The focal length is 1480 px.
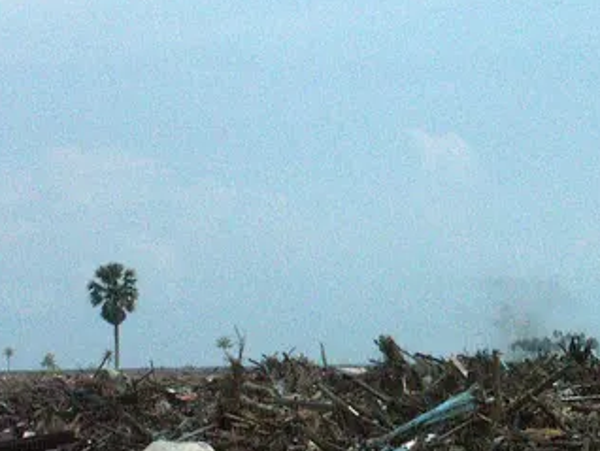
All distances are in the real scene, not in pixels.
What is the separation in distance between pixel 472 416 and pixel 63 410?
7505 millimetres

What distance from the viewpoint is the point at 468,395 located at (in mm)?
11999

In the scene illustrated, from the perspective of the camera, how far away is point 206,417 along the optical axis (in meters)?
14.9

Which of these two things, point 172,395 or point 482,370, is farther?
point 172,395

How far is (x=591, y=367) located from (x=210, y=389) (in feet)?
16.5

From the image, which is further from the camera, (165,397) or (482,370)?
(165,397)

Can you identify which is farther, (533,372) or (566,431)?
(533,372)

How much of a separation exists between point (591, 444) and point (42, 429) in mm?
8323

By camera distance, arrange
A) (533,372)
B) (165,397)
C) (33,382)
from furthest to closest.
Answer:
1. (33,382)
2. (165,397)
3. (533,372)

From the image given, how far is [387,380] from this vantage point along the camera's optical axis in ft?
45.8

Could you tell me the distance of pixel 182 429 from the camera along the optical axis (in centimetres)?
1505

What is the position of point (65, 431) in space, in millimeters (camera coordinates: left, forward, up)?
(2369, 15041, -2078)

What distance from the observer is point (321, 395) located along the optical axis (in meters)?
13.9

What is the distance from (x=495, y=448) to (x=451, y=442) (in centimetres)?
38

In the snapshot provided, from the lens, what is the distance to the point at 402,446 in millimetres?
11529

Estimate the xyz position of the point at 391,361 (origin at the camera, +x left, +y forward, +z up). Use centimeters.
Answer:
(-88, 1425, -131)

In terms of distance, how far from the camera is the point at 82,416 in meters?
16.8

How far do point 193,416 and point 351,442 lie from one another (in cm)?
410

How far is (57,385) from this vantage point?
19.3m

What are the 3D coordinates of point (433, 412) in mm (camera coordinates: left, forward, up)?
(-1074, 11894, -1509)

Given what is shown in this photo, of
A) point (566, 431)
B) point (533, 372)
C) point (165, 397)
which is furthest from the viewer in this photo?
point (165, 397)

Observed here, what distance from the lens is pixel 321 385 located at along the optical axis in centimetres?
1400

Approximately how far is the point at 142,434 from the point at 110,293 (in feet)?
188
